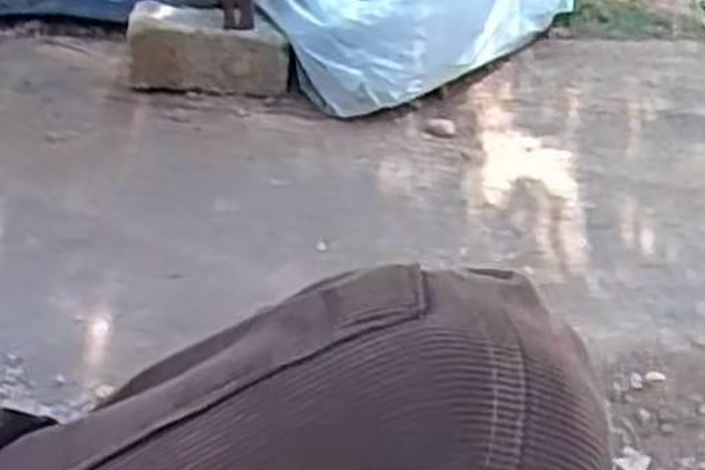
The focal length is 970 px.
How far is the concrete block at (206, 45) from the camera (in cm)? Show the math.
Endpoints: (127, 44), (289, 54)
True span ≈ 20.5 cm
Span in the image = √((289 - 127)² + (54 - 44)²) = 162 px
Depth = focal length × true span / span in the image = 970 × 20.5 / 162 = 122.7 cm
